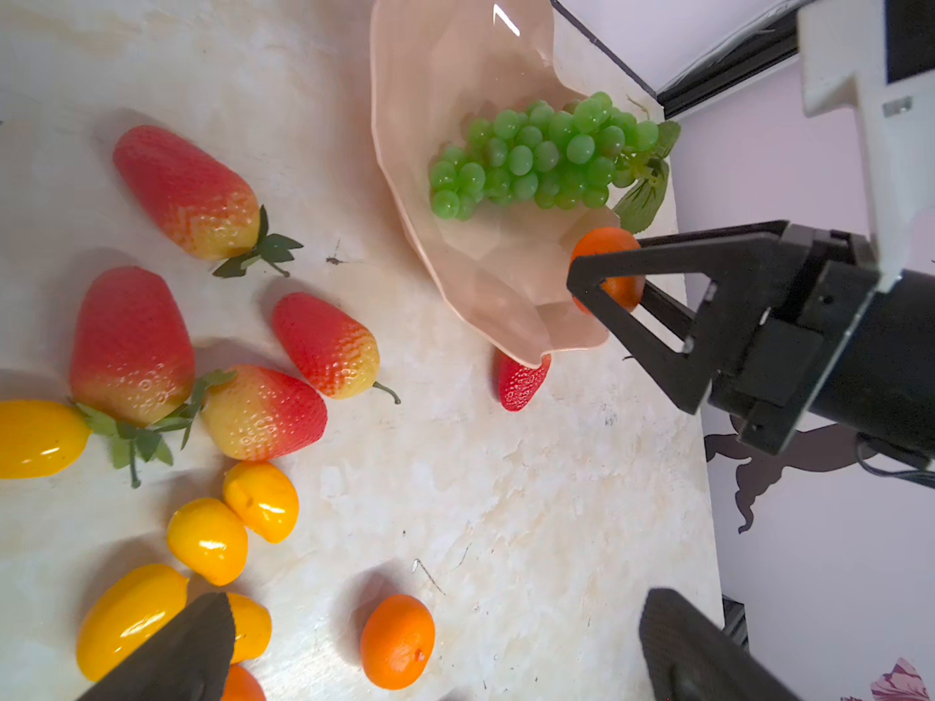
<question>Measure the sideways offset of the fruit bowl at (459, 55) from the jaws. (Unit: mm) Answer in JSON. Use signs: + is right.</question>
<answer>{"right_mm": 20}</answer>
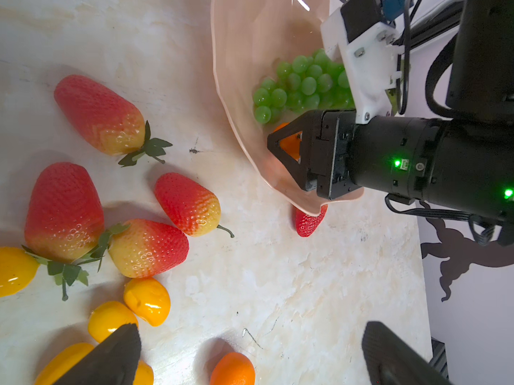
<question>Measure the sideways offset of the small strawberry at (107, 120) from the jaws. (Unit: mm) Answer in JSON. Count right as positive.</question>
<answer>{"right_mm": -94}</answer>
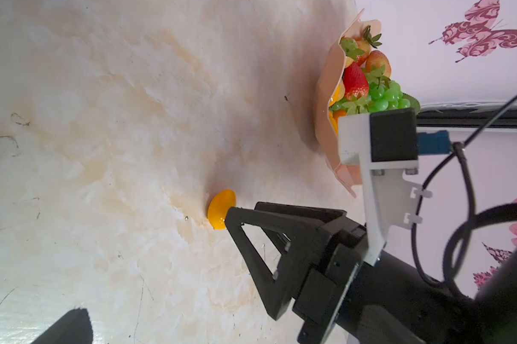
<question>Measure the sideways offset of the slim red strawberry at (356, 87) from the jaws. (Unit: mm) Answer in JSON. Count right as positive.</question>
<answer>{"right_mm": 190}</answer>
